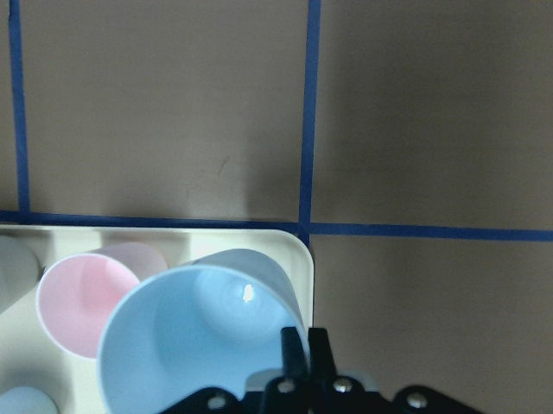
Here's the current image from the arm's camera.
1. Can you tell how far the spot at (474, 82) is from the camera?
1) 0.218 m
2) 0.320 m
2
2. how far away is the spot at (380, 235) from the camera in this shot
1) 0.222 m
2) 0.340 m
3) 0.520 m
2
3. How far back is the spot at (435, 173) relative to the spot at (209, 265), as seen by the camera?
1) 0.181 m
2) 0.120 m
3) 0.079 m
1
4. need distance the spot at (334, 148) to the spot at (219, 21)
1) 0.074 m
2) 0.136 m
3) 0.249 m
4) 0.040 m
2
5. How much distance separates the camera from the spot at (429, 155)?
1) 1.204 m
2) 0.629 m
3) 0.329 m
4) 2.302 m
3
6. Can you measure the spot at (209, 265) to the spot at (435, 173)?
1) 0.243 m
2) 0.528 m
1
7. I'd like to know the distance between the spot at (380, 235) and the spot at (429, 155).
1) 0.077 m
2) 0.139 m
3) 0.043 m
1
